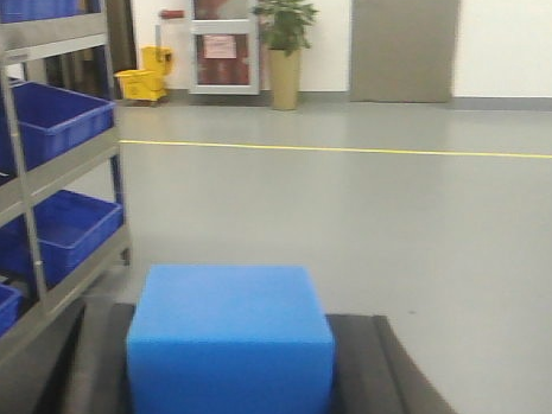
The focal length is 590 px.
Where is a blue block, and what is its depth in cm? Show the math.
Pixel: (230, 344)
Endpoints: (132, 387), (330, 387)
Apparent size = 330 − 132 = 198 px
Real size ≈ 3.1 cm
Distance from the camera = focal length × real size ÷ apparent size = 590 × 3.1 ÷ 198 = 9.2 cm
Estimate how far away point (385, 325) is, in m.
0.107
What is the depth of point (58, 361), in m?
0.092
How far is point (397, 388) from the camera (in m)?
0.089
